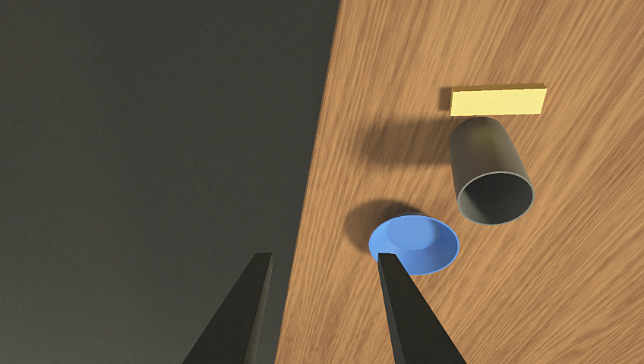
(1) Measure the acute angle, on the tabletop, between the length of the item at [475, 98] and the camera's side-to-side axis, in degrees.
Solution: 6
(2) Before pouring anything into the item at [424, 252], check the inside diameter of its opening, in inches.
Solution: 3.7
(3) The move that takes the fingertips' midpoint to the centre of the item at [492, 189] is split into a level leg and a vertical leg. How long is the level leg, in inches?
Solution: 5.7
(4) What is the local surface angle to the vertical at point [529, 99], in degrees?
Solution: 90
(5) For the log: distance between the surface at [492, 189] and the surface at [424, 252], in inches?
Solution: 5.5
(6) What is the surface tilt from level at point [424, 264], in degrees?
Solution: 54
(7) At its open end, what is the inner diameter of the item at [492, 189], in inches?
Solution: 2.1
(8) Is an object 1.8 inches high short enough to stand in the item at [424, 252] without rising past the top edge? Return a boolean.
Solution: false
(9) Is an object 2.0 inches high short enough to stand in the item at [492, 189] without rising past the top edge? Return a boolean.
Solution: true
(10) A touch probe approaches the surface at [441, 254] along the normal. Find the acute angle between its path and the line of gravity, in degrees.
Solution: 53
